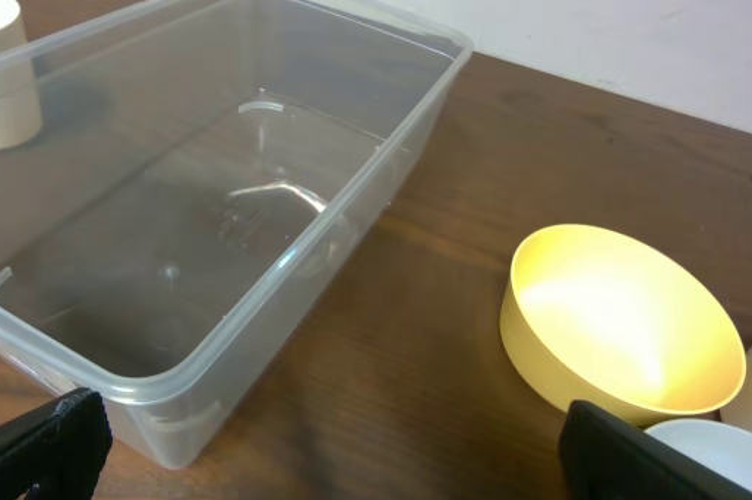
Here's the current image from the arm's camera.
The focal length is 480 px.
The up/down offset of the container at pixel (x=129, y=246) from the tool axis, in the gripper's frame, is 4.1 cm down.
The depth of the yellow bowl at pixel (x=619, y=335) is 29.2 cm.
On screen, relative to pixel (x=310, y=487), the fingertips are higher.
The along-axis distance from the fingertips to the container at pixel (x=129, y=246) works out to 19.6 cm.
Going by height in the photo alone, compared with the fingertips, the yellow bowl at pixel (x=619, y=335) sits higher.
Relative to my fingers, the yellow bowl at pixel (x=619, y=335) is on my right.
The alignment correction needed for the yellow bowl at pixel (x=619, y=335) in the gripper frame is 18.0 cm to the right and 9.2 cm down.
